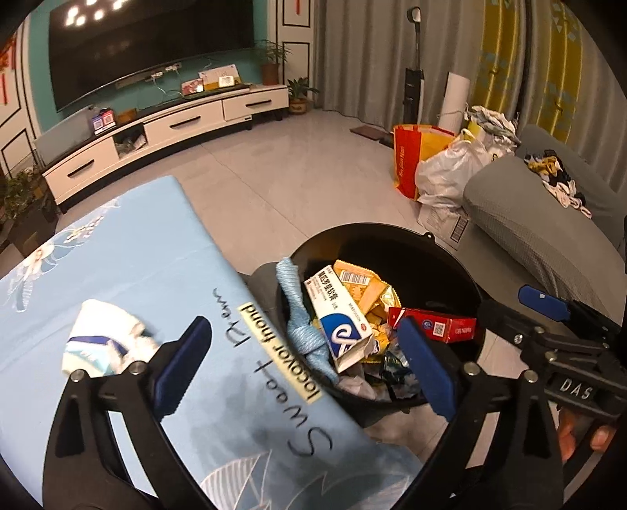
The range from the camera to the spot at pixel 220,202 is 1064 mm.
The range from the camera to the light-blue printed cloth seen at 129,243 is 276 mm.
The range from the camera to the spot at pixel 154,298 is 220 mm.
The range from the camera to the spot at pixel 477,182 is 523 mm.
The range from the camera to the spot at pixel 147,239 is 282 mm.
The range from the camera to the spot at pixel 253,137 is 1637 mm.
